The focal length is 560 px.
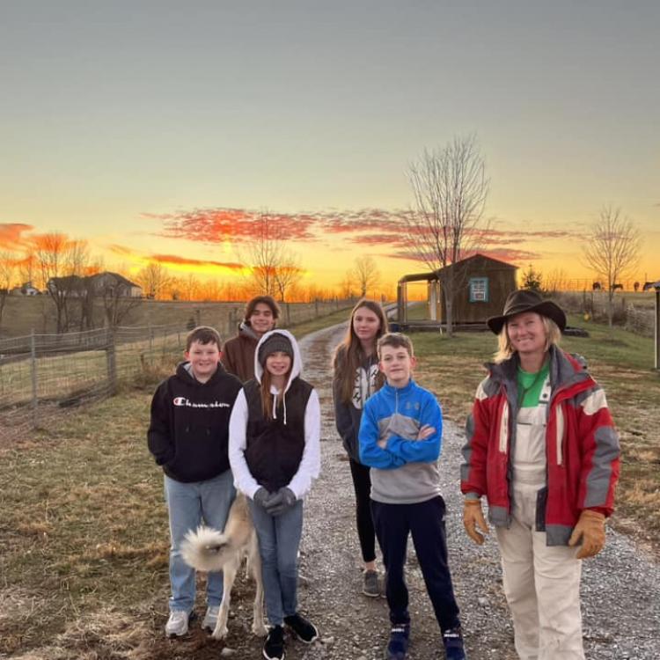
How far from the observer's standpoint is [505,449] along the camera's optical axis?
2586 millimetres

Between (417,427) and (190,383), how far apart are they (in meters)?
1.39

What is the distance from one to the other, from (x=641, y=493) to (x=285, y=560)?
4342mm

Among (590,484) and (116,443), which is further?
(116,443)

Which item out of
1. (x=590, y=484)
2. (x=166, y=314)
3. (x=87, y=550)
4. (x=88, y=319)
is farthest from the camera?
(x=166, y=314)

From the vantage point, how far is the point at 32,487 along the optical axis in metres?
6.19

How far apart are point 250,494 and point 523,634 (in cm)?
152

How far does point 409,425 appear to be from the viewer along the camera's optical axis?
3061mm

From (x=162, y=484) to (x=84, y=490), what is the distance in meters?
0.80

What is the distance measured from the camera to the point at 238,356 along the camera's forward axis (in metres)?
4.76

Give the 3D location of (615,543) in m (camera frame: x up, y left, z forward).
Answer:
(-1.77, -2.37, 4.66)

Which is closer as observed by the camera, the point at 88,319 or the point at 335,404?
the point at 335,404

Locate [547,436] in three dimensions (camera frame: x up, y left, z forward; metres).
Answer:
(-0.47, -0.96, 2.48)

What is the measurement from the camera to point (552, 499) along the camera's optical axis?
2.44 metres

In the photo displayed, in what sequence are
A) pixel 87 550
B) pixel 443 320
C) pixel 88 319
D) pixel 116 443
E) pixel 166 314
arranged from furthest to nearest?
1. pixel 166 314
2. pixel 88 319
3. pixel 443 320
4. pixel 116 443
5. pixel 87 550

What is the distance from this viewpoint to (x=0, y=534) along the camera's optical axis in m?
4.93

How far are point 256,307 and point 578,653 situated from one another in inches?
128

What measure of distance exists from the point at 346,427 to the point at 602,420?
170 cm

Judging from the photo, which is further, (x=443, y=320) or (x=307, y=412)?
(x=443, y=320)

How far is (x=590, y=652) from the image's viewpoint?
10.1 ft

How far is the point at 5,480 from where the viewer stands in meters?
6.38

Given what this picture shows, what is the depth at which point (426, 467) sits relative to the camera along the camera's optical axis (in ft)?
9.96

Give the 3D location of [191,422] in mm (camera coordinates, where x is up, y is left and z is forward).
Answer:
(-557, 831, 3373)
